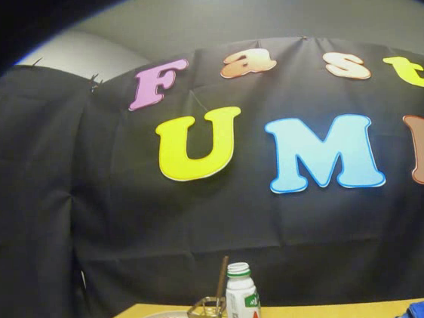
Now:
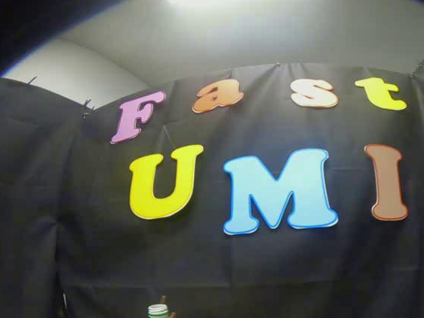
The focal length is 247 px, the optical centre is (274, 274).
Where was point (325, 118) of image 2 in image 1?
[362, 89]
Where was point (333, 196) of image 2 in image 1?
[378, 158]
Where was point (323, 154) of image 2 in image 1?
[365, 120]
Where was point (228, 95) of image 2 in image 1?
[260, 62]
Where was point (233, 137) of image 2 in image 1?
[270, 101]
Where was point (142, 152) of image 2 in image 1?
[169, 116]
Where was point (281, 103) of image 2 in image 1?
[315, 72]
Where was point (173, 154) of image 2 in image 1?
[207, 116]
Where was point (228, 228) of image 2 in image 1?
[275, 187]
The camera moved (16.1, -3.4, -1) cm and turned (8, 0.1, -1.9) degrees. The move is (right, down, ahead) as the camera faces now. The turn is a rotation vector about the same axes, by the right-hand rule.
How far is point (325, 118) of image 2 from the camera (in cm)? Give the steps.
In image 1: (362, 89)
Lens distortion: too large to triangulate
Depth ≈ 73.5 cm
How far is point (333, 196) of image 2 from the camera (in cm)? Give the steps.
In image 1: (378, 158)
Lens distortion: too large to triangulate
Depth ≈ 74.7 cm
